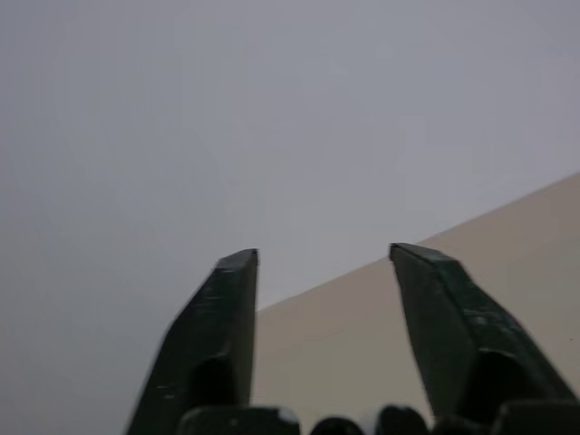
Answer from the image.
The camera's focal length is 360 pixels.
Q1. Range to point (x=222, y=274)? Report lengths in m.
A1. 0.078 m

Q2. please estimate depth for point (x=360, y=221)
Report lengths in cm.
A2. 64.9 cm

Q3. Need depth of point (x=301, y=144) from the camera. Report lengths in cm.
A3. 62.7 cm

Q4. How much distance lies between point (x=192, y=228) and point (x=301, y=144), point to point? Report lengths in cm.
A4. 26.1 cm

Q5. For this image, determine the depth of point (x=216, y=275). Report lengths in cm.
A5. 7.7 cm

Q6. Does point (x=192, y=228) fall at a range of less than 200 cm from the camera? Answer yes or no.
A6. Yes

